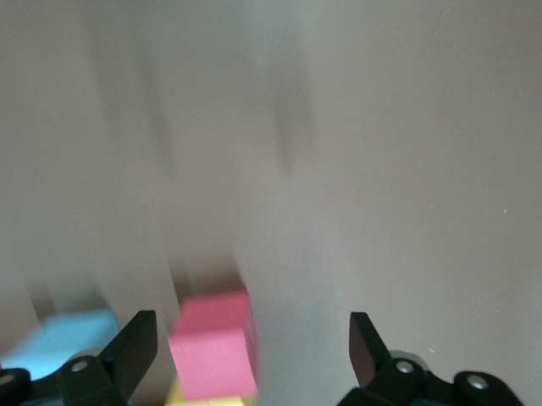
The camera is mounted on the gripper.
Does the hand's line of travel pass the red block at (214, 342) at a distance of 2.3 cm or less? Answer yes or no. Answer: No.
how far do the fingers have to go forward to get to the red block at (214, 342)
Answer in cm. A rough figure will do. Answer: 7 cm.
